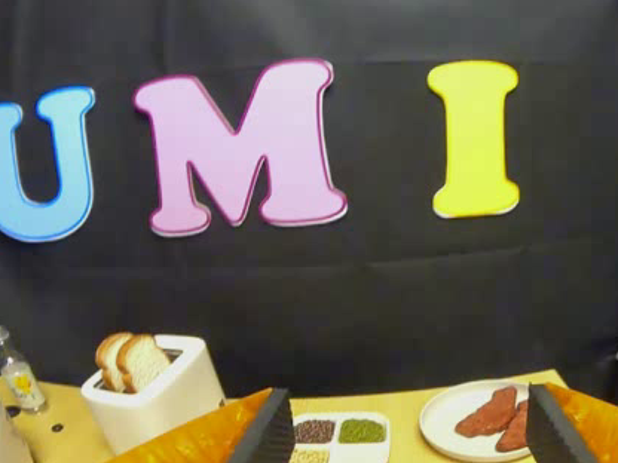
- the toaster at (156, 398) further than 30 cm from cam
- yep
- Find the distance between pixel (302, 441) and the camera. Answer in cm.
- The estimated depth of pixel (302, 441) from the camera is 63.1 cm.
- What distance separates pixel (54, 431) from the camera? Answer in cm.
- Pixel (54, 431) lies at roughly 69.6 cm from the camera.
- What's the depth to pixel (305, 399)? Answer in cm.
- The depth at pixel (305, 399) is 74.8 cm.
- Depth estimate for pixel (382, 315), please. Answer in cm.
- The estimated depth of pixel (382, 315) from the camera is 83.9 cm.
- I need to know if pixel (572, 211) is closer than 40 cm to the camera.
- nope
